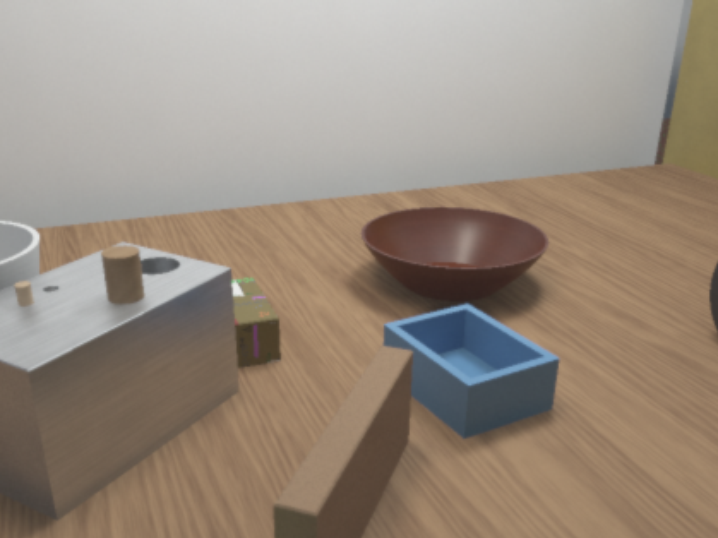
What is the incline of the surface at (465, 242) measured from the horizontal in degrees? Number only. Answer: 46
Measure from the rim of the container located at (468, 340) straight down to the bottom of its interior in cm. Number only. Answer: 2.6
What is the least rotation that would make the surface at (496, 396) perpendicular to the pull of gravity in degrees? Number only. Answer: 90
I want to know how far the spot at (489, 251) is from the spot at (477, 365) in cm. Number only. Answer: 17.8
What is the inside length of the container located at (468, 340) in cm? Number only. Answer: 6.9
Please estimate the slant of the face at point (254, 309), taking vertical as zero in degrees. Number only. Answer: 90
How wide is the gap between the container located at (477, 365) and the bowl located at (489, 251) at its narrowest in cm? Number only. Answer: 4.3
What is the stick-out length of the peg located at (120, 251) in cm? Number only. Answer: 2.3
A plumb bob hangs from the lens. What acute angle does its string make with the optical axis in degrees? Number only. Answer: 68
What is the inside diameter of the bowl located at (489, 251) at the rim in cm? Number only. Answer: 13.2
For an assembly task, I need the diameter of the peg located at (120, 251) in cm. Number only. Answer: 1.7
